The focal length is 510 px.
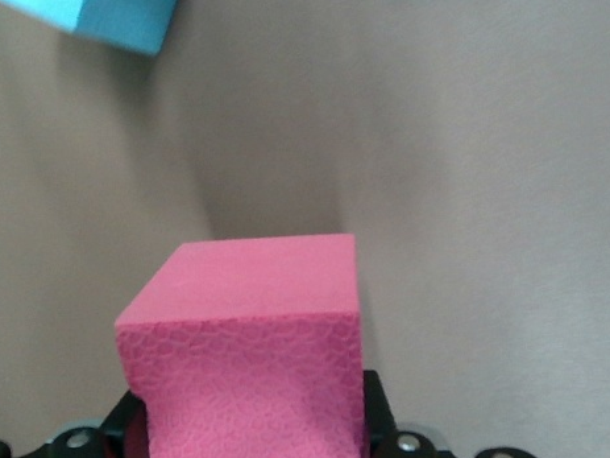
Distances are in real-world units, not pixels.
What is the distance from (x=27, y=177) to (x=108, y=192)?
53mm

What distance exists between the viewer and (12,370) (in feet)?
0.99

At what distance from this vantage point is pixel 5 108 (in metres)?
0.27

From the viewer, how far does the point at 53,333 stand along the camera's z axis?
29.0 cm

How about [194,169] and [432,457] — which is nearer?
[432,457]

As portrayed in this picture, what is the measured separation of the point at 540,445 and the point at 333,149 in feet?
0.52

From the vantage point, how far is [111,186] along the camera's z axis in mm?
263

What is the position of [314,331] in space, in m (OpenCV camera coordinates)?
(0.002, 0.024, 0.121)

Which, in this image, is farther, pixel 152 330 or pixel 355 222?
pixel 355 222

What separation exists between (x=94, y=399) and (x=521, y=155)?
0.26 meters

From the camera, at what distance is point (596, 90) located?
19.8cm

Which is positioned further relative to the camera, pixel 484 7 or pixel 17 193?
pixel 17 193

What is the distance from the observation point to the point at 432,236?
224mm

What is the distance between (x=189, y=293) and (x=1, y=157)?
8.11 inches

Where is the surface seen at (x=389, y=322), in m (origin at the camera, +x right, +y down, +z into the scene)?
(0.038, 0.043, 0.236)

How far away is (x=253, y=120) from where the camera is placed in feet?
0.78

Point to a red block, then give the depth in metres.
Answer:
[250, 388], 0.126 metres

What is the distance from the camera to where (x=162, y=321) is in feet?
0.40
